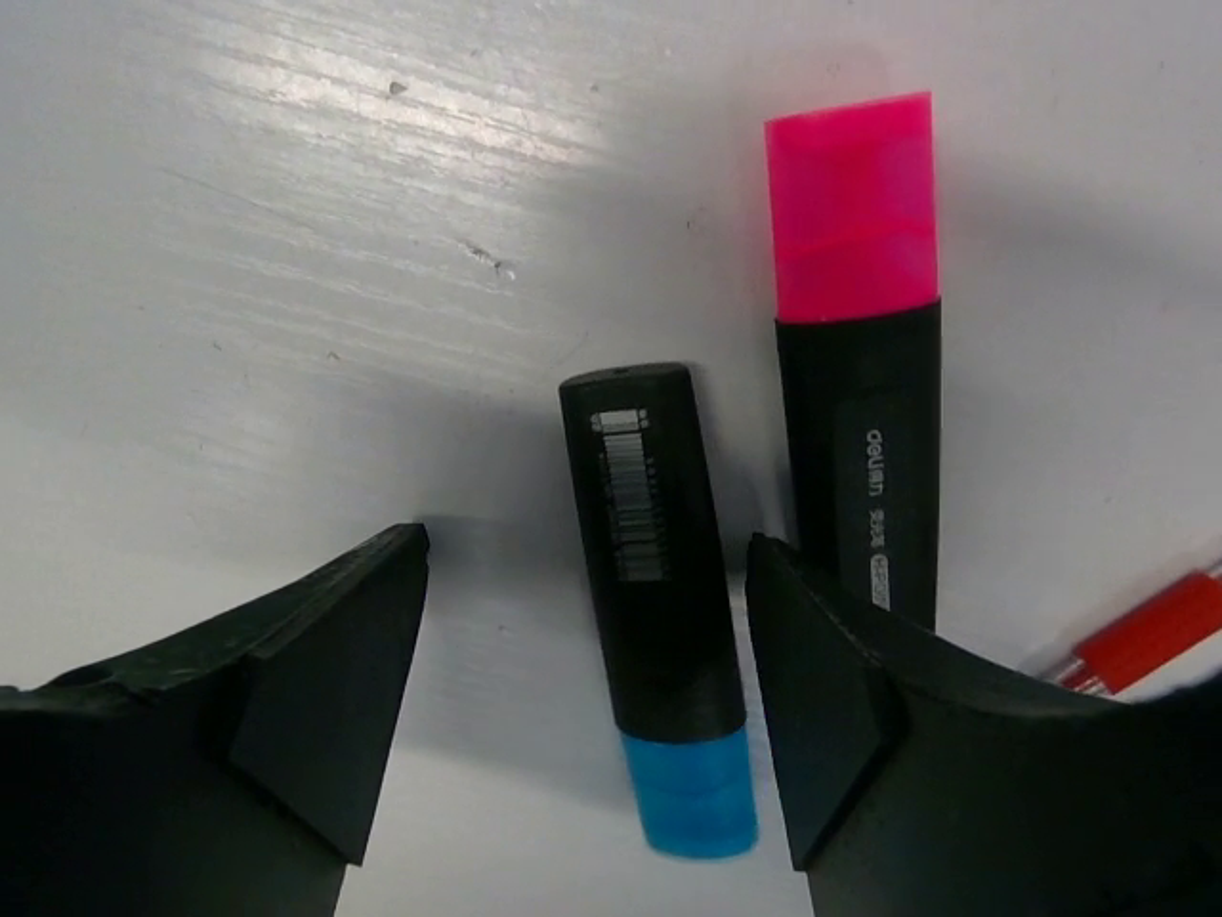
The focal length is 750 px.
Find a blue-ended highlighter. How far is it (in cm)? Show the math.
Location: (646, 514)
Edges: (598, 624), (728, 603)
Size in pixels = sqrt((728 - 598)^2 + (624 - 603)^2) = 132 px
Actual size ≈ 2.5 cm
Distance = focal length * actual size / size in pixels = 750 * 2.5 / 132 = 14.2 cm
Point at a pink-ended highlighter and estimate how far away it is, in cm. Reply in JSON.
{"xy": [850, 170], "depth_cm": 11.5}
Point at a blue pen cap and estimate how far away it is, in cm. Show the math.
Location: (694, 784)
Edges: (638, 801), (750, 787)
Size in pixels = sqrt((750 - 638)^2 + (801 - 787)^2) = 113 px
Actual size ≈ 2.3 cm
Distance = focal length * actual size / size in pixels = 750 * 2.3 / 113 = 15.3 cm
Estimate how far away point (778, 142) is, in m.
0.118
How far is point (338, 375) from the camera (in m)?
0.142
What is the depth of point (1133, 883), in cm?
4.3
